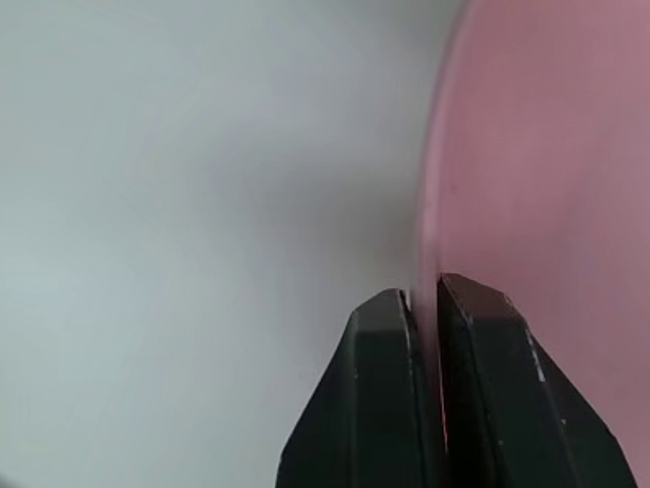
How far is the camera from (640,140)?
0.123 meters

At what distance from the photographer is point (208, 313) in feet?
0.558

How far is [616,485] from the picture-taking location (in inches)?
2.36

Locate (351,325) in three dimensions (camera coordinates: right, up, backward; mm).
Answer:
(3, -10, -78)

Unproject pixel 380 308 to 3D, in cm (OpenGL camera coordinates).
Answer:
(0.7, -0.8, -8.1)

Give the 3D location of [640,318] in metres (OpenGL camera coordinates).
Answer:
(0.059, -0.014, -0.118)

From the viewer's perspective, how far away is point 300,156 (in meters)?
0.173

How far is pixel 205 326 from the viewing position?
6.67 inches

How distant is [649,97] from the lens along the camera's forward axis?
125 mm

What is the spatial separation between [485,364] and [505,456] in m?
0.011

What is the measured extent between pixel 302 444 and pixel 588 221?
78mm

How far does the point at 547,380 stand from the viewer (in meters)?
0.068

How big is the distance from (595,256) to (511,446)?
2.64 inches

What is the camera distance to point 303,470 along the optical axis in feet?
0.208

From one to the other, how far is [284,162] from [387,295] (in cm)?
9.4

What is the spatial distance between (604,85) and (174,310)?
116 mm

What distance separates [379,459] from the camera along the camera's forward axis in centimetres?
6.1

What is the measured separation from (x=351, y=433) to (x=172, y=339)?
11.4 cm
